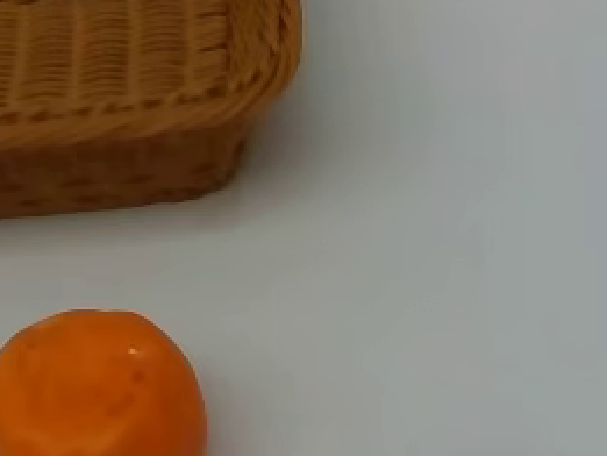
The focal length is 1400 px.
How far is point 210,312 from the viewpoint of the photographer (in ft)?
1.700

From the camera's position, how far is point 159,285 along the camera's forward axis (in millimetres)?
531

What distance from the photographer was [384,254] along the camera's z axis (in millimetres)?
530

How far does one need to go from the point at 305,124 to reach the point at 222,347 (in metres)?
0.125

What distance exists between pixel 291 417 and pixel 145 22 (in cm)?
24.4

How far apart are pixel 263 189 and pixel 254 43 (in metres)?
0.058

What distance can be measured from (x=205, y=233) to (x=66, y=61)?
0.440ft

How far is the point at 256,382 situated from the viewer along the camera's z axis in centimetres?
49.1

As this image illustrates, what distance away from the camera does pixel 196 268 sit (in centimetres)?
53.5

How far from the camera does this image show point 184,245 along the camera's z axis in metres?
0.545

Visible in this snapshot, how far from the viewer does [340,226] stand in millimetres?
543

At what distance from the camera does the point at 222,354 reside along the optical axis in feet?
1.648

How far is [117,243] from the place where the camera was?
1.804 feet

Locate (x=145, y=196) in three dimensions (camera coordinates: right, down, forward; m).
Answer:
(-0.062, -0.012, 0.555)

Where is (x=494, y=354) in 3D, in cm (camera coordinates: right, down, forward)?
(6.7, 4.4, 48.9)

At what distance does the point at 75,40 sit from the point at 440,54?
0.547ft

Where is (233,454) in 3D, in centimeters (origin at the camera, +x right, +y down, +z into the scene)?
(-2.4, 7.7, 46.9)
